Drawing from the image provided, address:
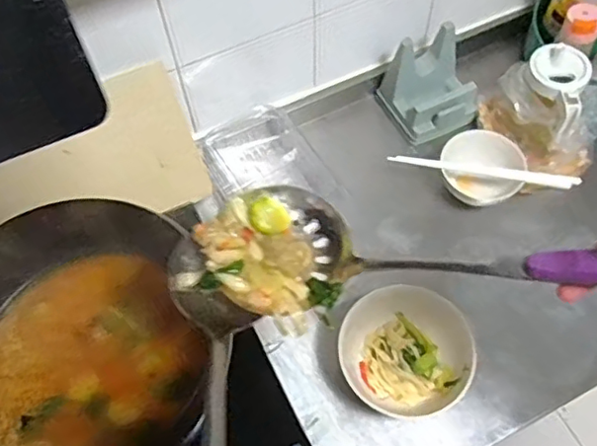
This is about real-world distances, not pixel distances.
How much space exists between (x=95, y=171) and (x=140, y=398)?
31.5 cm

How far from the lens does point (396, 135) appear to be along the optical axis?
3.104 ft

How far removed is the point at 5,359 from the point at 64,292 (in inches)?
3.33

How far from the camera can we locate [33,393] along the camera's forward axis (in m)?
0.57

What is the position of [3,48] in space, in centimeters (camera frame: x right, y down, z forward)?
(-33.5, -19.8, 67.8)

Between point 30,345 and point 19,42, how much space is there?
33.5 cm

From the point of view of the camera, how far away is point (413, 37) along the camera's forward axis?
0.93 meters

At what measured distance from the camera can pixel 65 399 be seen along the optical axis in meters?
0.57

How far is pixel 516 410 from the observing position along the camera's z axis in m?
0.73

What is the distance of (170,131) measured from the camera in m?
0.77

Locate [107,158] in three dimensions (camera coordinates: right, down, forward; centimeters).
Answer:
(-24.2, -8.2, 75.9)

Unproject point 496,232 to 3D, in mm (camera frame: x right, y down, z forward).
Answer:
(276, 13, 841)

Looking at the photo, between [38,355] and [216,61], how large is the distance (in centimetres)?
44.3

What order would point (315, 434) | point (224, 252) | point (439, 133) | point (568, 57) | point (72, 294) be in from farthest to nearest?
point (439, 133), point (568, 57), point (315, 434), point (72, 294), point (224, 252)

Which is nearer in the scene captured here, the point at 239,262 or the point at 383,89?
the point at 239,262

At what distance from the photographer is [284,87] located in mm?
897

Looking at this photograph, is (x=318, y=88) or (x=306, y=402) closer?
(x=306, y=402)

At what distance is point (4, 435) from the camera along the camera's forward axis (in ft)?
1.83

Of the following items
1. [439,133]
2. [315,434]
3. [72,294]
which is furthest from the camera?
[439,133]

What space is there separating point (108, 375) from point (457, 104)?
1.995 feet

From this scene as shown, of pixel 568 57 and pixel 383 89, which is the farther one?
pixel 383 89

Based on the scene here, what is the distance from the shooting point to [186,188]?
0.79 metres

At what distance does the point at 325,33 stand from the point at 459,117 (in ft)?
0.76
